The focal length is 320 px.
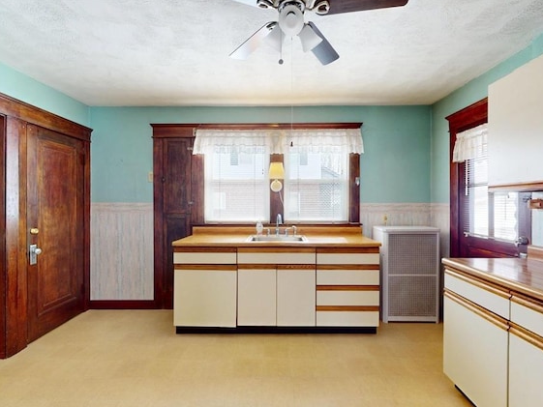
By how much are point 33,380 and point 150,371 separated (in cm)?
83

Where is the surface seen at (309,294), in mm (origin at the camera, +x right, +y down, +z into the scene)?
(370, 889, 3149)

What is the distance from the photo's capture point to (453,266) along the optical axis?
6.95ft

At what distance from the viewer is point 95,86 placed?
3.31m

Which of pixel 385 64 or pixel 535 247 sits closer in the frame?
pixel 535 247

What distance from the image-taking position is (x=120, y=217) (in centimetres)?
399

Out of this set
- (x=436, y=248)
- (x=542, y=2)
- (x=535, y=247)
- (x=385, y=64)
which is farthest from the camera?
(x=436, y=248)

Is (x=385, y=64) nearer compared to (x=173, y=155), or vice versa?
(x=385, y=64)

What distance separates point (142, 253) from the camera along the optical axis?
3.97 meters

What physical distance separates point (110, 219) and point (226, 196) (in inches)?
56.5

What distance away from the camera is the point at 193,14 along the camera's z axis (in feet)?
6.66

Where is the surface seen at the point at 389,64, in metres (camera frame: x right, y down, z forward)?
(1.01, -1.19, 2.73)

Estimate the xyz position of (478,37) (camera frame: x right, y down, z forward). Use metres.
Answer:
(1.47, -1.18, 2.26)

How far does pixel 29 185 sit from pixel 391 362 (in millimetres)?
3576

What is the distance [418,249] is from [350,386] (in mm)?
1741

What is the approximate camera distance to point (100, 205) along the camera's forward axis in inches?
157

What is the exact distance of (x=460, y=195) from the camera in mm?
3327

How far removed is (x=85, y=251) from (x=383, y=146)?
12.5 feet

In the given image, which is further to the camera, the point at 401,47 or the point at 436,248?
the point at 436,248

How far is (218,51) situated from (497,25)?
1966 mm

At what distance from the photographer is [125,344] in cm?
301

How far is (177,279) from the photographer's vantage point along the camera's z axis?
10.5ft

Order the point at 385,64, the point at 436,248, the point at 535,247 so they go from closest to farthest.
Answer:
the point at 535,247 → the point at 385,64 → the point at 436,248
